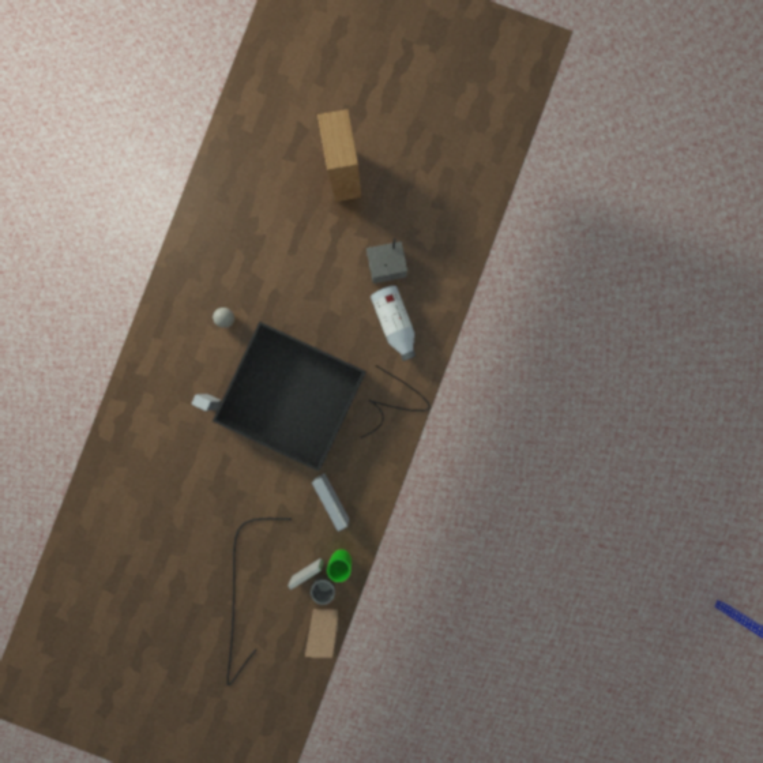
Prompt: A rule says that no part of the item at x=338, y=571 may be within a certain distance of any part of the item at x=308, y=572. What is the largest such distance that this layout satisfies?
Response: ~16 millimeters

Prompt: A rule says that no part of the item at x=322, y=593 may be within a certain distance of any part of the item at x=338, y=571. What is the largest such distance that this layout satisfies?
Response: ~13 millimeters

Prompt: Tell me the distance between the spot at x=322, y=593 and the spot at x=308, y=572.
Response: ~72 millimeters

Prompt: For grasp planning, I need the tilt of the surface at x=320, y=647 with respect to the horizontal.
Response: ~67°

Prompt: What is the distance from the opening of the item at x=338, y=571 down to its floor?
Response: ~46 millimeters

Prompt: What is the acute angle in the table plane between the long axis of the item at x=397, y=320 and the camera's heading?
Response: ~21°

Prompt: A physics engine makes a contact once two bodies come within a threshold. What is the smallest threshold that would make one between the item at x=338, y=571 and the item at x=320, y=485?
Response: ~54 millimeters

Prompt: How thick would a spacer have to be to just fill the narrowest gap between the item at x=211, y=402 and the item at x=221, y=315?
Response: ~149 millimeters

